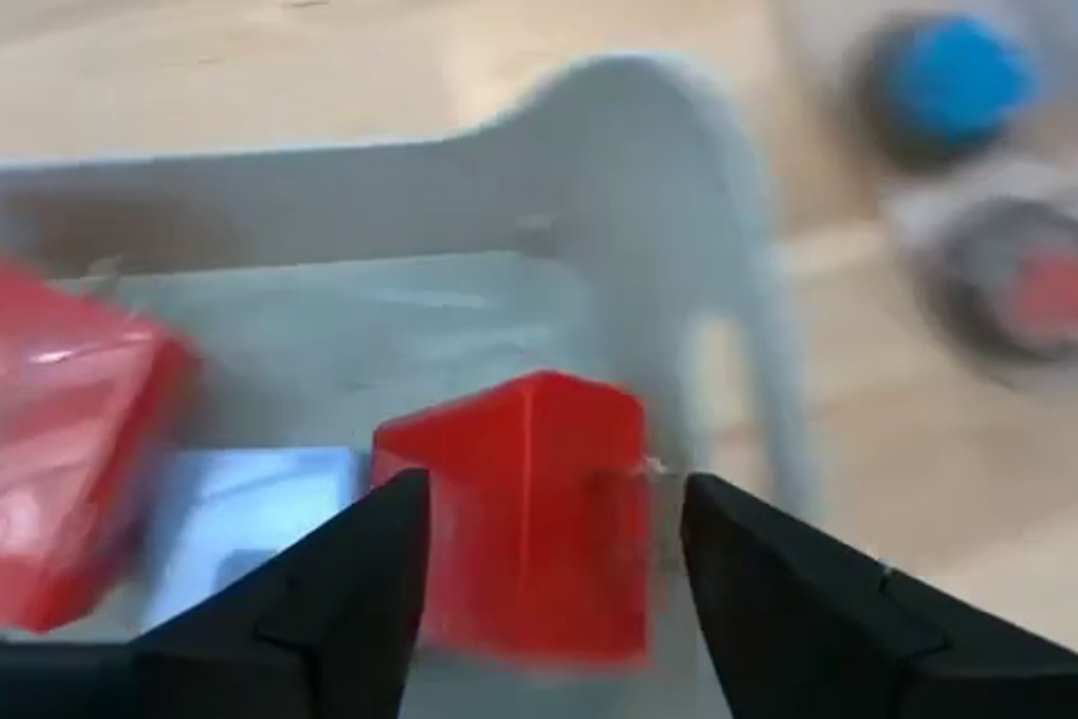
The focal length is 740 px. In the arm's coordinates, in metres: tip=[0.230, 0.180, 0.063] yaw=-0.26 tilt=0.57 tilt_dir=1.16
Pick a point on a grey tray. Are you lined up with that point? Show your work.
Grey tray: pixel (661, 153)
Where the gripper would land: (500, 515)
Offset right in the image ≈ 0.024 m
Offset up in the image ≈ 0.063 m
Image right, in the arm's axes = (cos(yaw), sin(yaw)) = (cos(-0.26), sin(-0.26)) = (0.966, -0.257)
Image up, in the arm's axes = (-sin(yaw), cos(yaw)) = (0.257, 0.966)
Move = offset right · image right + offset up · image up = 0.024 · (0.966, -0.257) + 0.063 · (0.257, 0.966) = (0.039, 0.055) m
Target = tip + move = (0.230, 0.180) + (0.039, 0.055) = (0.269, 0.235) m
Distance to move = √(0.039² + 0.055²) = 0.067 m
Lined up (within 0.02 m)? 0.067 ≥ 0.02, so no
